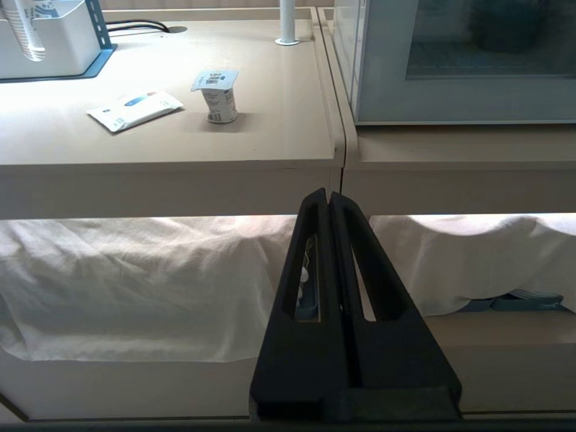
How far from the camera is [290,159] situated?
517 millimetres

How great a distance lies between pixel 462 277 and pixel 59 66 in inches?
35.33

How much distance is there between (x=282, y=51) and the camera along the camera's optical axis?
0.837 meters

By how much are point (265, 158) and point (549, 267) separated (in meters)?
0.672

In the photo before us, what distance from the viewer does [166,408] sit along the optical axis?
1035 mm

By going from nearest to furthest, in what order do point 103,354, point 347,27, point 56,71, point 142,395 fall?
point 347,27, point 56,71, point 103,354, point 142,395

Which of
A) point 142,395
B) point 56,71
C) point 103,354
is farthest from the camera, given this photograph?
point 142,395

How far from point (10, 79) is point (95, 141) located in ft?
1.097

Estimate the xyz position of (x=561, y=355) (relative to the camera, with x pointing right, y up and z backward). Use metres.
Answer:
(0.639, -0.325, -0.889)

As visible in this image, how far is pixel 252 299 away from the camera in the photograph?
0.822 m

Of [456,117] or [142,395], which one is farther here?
[142,395]

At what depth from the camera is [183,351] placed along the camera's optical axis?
2.811ft

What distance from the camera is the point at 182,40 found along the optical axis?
906mm

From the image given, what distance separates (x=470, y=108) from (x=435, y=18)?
136mm

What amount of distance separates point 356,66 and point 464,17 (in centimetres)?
14.7

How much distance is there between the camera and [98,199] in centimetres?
55.7

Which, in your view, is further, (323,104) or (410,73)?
(323,104)

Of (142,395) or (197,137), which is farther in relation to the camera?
(142,395)

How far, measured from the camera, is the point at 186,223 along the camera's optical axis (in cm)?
86.3

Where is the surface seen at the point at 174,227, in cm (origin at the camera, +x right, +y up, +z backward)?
(-24.9, -2.6, -86.1)

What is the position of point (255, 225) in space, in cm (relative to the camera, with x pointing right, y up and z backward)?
(-6.8, -2.1, -81.6)

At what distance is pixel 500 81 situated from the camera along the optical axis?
531 millimetres

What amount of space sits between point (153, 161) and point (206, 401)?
739 millimetres
